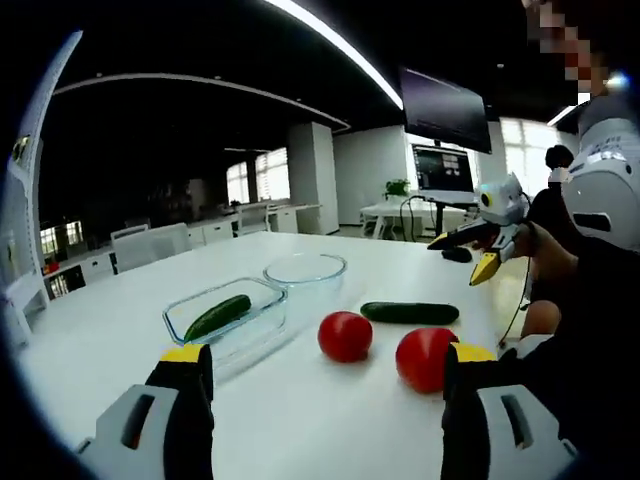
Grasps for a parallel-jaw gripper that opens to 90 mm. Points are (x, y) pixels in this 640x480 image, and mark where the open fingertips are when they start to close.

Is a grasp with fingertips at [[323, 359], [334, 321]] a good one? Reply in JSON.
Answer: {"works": true}

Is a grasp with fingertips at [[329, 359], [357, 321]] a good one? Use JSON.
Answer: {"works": true}

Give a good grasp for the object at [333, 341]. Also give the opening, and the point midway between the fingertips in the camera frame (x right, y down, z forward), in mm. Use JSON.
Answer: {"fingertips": [[312, 338], [378, 338]], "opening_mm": 82, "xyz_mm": [23, 119, 242]}

